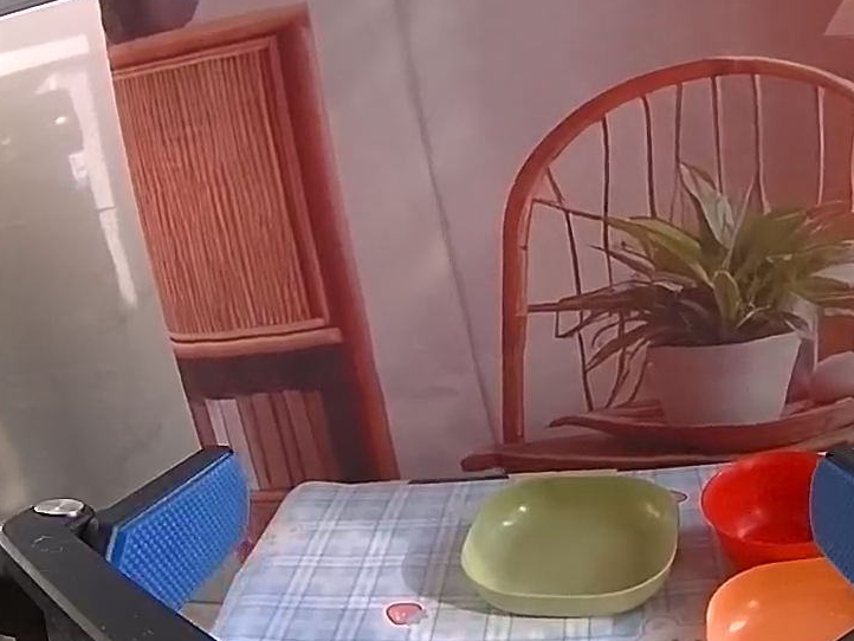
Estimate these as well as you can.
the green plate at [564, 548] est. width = 153 mm
